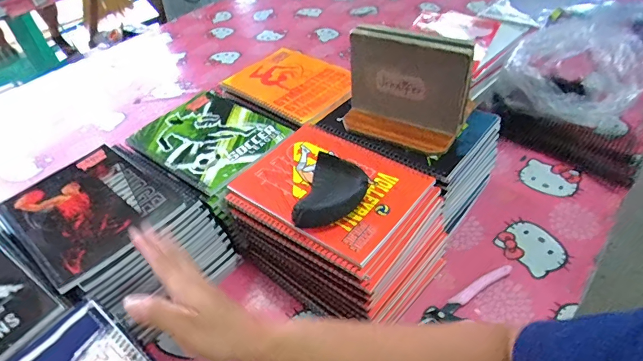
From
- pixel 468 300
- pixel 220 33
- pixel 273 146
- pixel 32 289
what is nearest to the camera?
pixel 32 289

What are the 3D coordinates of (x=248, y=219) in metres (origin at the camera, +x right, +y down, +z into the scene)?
(-0.085, 0.045, 0.477)

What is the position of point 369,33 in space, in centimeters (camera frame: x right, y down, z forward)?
(5.7, -17.7, 49.4)

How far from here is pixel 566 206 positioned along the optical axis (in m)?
0.574

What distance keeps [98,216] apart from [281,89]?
0.317 m

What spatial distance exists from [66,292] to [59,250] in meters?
0.058

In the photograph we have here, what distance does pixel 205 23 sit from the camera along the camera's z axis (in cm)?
119.6

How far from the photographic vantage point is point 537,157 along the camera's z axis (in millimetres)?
637

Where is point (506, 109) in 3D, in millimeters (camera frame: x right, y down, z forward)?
(313, -121, 690)

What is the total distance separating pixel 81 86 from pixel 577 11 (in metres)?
1.192

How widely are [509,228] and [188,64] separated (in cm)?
82.4

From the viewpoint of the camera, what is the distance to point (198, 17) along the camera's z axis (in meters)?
1.231

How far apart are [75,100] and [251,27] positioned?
481mm

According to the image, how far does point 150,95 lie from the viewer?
0.918 meters

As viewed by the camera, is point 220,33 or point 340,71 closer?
point 340,71

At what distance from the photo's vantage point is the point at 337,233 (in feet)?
1.387

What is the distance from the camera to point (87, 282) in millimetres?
413

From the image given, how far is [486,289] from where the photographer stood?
48.6cm

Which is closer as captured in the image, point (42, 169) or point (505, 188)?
point (505, 188)

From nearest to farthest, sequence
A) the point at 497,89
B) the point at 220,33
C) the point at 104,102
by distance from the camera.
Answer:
the point at 497,89 → the point at 104,102 → the point at 220,33

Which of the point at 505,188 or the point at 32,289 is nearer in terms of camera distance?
the point at 32,289

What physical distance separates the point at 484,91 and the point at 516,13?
1.429ft

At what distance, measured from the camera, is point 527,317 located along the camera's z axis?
45.6 cm
